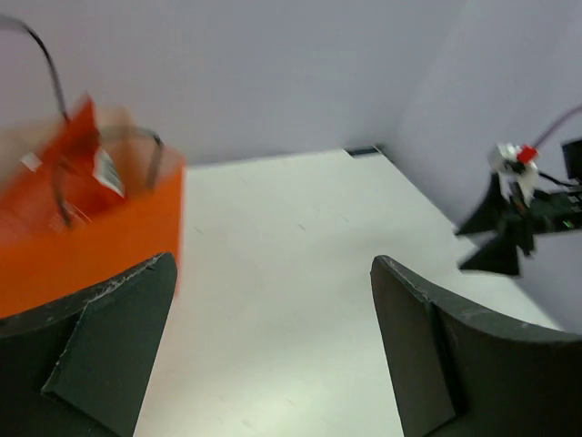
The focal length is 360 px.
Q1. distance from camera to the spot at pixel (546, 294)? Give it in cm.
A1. 74.9 centimetres

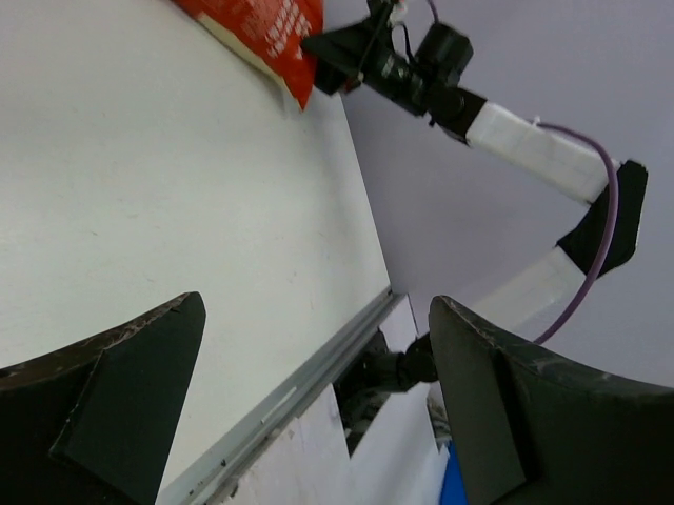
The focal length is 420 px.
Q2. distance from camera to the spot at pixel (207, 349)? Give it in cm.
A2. 37.7 centimetres

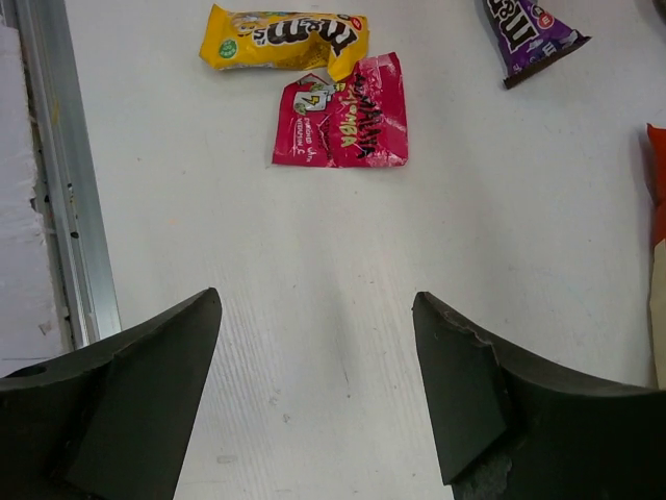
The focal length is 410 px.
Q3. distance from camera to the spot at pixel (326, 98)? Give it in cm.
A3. 30.6 centimetres

